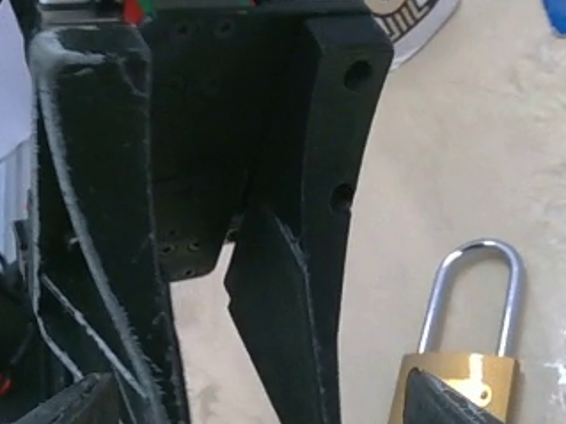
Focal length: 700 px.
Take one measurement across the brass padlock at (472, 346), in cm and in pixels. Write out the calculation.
Actual span ~ 4.7 cm
Edge pixels: (421, 336), (512, 354)
Span in pixels = sqrt((512 - 421)**2 + (354 - 336)**2) = 93 px
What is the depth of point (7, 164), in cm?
75.2
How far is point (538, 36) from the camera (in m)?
0.429
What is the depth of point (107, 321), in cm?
18.2
